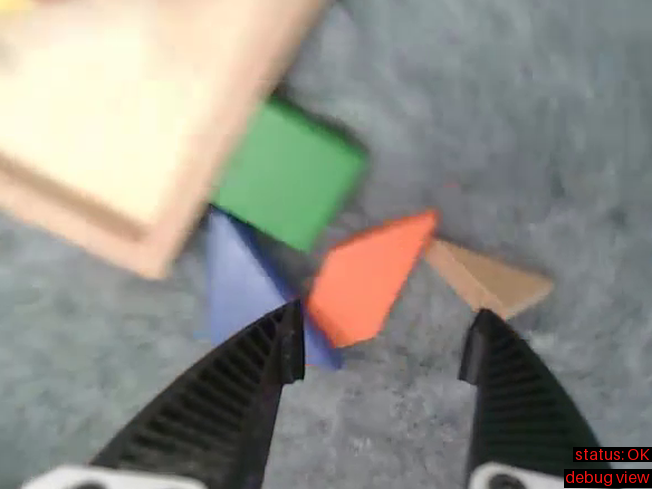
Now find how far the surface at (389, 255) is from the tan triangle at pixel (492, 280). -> I get 0.033 m.
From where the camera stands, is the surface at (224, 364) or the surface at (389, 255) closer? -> Going with the surface at (224, 364).
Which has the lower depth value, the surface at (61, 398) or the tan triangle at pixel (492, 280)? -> The closer one is the tan triangle at pixel (492, 280).
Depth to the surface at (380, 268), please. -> Looks like 0.163 m.
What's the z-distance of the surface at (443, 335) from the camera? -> Around 0.184 m.
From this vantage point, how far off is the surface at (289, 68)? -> Approximately 0.142 m.
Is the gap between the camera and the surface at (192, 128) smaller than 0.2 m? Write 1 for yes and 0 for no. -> 1
